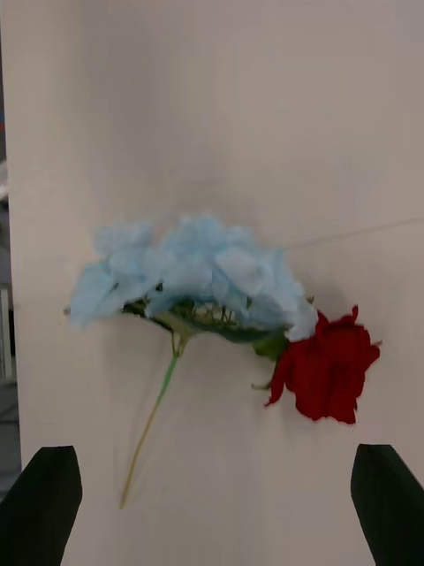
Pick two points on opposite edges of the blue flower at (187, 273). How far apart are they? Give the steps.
Physical size ≈ 14.6 cm
Edge pixels: (86, 266), (298, 282)
Size in the image = √((298 − 86)² + (282 − 266)²) = 213 px
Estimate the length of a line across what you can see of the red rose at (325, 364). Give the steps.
Physical size ≈ 7.2 cm
Edge pixels: (307, 416), (343, 317)
Size in the image = √((343 − 307)² + (416 − 317)²) = 105 px
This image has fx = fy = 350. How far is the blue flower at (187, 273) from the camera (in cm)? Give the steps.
Depth = focal length × physical size ÷ size in the image = 350 × 14.6 ÷ 213 = 24.0 cm
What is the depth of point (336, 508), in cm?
27.0
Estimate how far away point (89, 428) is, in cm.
35.3
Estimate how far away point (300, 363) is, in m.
0.232
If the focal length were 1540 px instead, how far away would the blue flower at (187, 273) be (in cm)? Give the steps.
Depth = focal length × physical size ÷ size in the image = 1540 × 14.6 ÷ 213 = 105.6 cm
